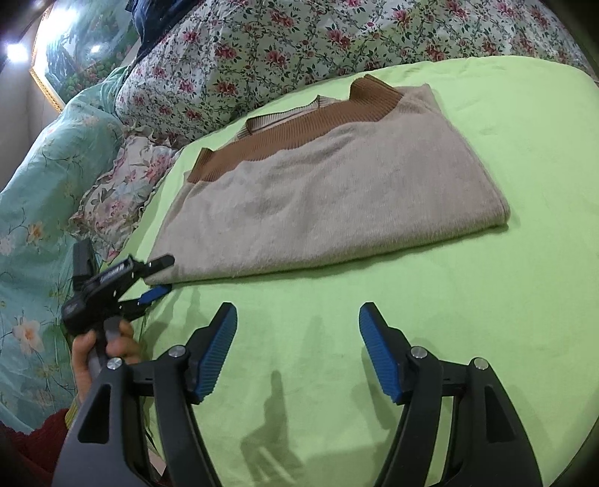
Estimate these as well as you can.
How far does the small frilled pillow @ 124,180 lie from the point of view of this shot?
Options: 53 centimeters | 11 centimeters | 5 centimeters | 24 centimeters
53 centimeters
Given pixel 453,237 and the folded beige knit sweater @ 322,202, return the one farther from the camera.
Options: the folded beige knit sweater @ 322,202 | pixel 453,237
the folded beige knit sweater @ 322,202
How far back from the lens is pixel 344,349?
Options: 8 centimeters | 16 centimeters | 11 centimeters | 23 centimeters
16 centimeters
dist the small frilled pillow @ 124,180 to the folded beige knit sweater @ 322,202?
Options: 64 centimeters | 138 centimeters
64 centimeters
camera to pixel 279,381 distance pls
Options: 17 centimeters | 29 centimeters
17 centimeters
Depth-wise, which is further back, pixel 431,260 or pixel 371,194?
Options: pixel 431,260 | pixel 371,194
pixel 371,194
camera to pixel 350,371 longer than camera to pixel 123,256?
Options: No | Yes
No
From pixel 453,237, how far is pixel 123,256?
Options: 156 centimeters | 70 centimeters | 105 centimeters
70 centimeters
